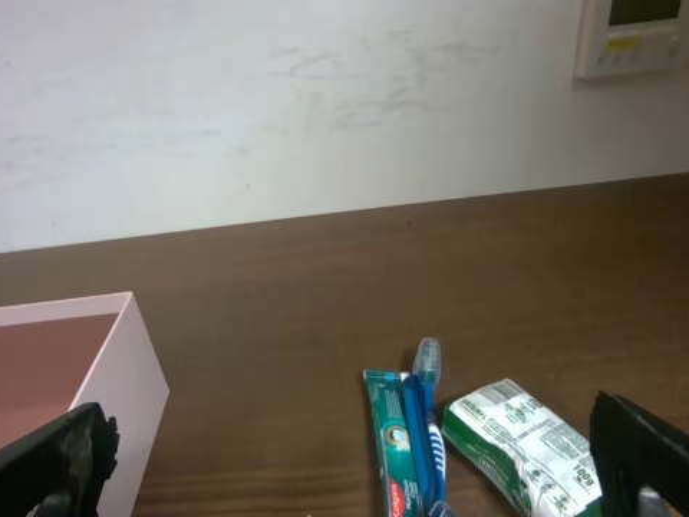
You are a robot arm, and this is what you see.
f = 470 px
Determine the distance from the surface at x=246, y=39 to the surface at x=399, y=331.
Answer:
about 36.7 centimetres
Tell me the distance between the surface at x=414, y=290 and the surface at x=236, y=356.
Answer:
about 17.7 centimetres
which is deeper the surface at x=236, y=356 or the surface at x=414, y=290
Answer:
the surface at x=414, y=290
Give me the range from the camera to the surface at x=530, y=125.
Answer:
about 59.4 centimetres
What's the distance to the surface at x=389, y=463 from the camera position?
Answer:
about 26.2 centimetres
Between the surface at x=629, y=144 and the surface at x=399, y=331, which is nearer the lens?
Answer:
the surface at x=399, y=331
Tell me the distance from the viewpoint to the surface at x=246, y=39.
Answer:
about 51.9 centimetres
